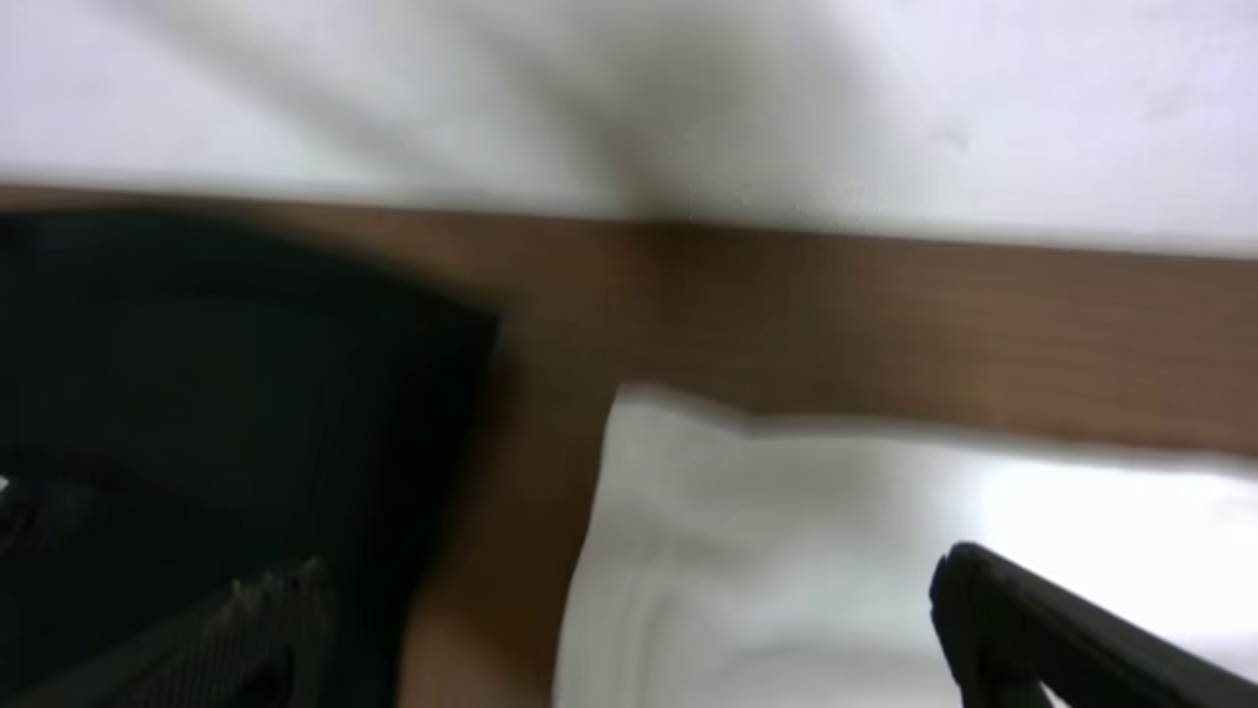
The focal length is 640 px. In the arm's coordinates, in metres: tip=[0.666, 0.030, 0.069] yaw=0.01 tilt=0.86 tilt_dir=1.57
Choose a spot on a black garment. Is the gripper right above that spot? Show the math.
Black garment: pixel (242, 376)
Where the gripper would land: (624, 598)
Offset right in the image ≈ -0.104 m
Offset up in the image ≈ 0.056 m
Image right, in the arm's axes = (cos(yaw), sin(yaw)) = (cos(0.01), sin(0.01)) = (1.000, 0.010)
Image up, in the arm's axes = (-sin(yaw), cos(yaw)) = (-0.010, 1.000)
Move = offset right × image right + offset up × image up = -0.104 × (1.000, 0.010) + 0.056 × (-0.010, 1.000) = (-0.105, 0.055) m
Target = tip + move = (0.666, 0.030) + (-0.105, 0.055) = (0.561, 0.085) m
Distance to move = √((-0.105)² + 0.055²) = 0.119 m
Lined up (within 0.02 m)? 0.119 ≥ 0.02, so no
